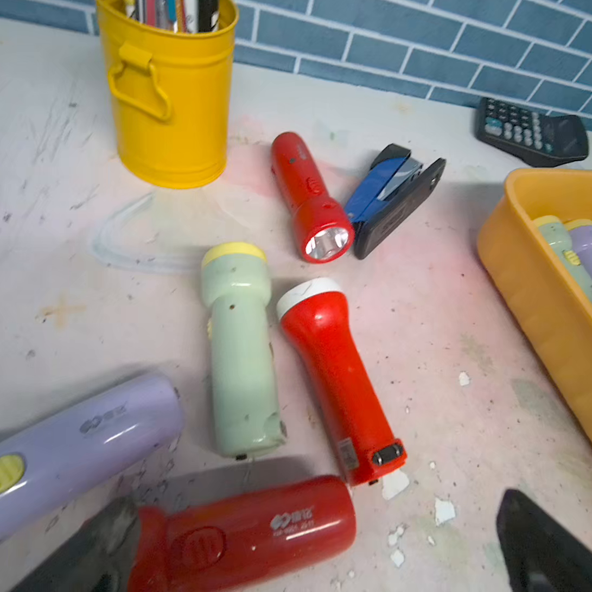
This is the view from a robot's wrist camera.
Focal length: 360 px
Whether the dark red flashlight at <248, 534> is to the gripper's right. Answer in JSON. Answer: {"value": false}
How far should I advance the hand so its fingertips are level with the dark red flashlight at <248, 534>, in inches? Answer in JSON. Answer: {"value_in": 1.4}
